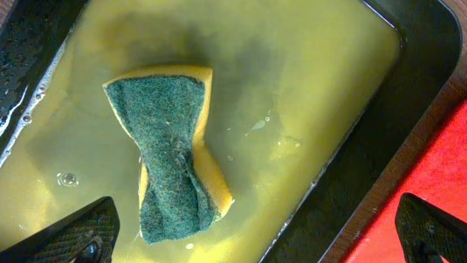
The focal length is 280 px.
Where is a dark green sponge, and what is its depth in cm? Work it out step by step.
Position in the image: (156, 101)
Edges: (151, 76), (192, 234)
Apparent size = sqrt((192 - 151)**2 + (234 - 76)**2) = 163 px
Real size ~ 8.9 cm
Distance = focal length * real size / apparent size = 280 * 8.9 / 163 = 15.3 cm
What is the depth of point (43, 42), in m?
0.136
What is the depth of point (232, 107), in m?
0.177
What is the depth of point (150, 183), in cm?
15.0
